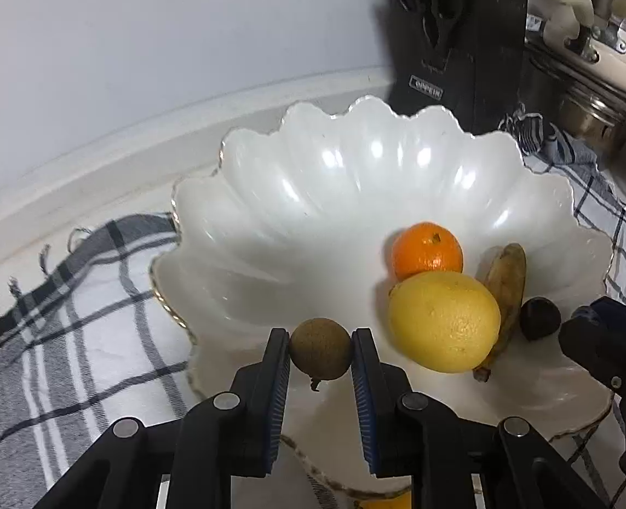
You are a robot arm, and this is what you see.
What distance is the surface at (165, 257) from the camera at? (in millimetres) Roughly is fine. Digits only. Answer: 155
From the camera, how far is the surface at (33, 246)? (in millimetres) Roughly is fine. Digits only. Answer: 243
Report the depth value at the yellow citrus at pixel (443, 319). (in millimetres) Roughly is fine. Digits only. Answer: 148
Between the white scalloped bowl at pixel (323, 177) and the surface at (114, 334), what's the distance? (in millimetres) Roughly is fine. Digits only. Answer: 195
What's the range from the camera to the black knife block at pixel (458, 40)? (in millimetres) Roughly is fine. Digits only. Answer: 241
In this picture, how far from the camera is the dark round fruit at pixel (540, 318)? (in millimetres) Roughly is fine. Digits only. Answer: 173
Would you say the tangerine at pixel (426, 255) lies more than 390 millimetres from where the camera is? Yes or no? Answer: No.
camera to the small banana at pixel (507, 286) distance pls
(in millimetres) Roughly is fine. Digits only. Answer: 188
